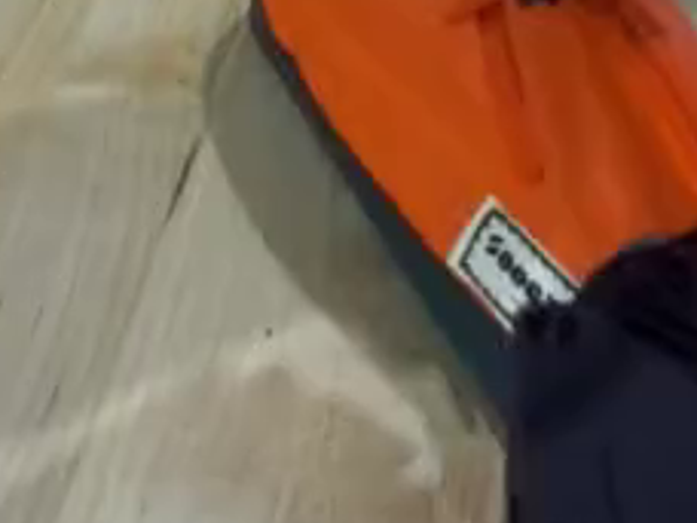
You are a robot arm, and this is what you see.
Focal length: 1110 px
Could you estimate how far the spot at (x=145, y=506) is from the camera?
0.257 meters

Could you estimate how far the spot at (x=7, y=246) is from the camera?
0.303 meters

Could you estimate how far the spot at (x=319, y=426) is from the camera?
0.267 meters

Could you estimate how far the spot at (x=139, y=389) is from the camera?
0.275 meters

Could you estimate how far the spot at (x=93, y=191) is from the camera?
0.313 meters

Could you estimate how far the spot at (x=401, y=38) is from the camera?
0.221 meters

